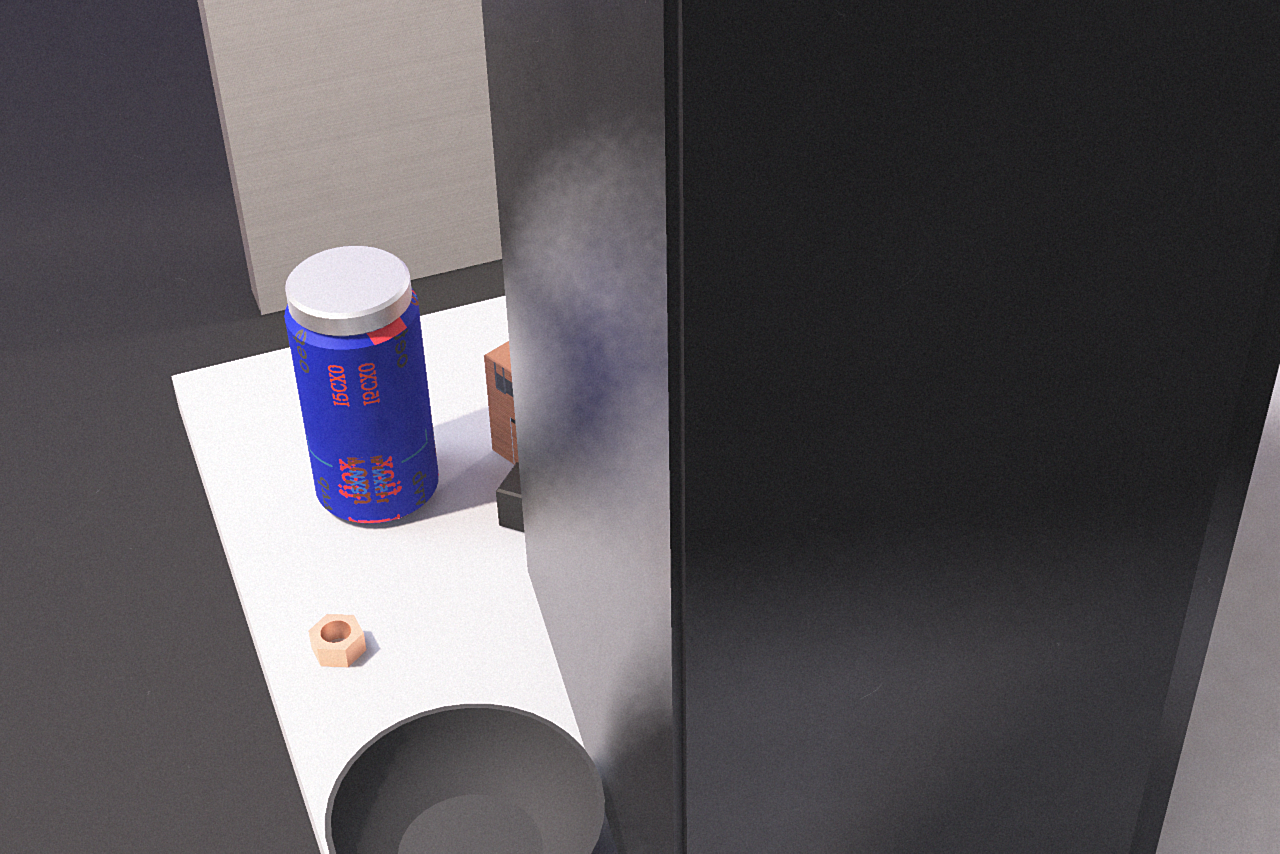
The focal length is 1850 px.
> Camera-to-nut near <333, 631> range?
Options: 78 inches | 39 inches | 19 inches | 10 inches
39 inches
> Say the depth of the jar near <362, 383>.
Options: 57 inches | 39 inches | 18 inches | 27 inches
39 inches
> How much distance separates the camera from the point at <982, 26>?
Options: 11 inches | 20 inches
20 inches
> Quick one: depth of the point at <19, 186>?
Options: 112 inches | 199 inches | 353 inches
112 inches
